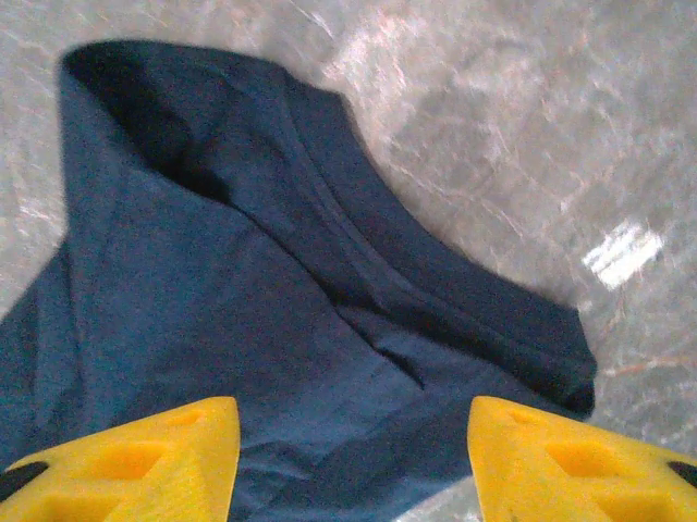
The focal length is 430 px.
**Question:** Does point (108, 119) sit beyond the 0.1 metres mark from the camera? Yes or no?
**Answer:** yes

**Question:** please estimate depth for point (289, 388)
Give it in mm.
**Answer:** 218 millimetres

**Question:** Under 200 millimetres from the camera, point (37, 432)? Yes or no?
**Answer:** no

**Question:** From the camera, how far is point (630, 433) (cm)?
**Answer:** 20.8 centimetres

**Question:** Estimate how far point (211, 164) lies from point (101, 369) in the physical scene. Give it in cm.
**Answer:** 13.4 centimetres

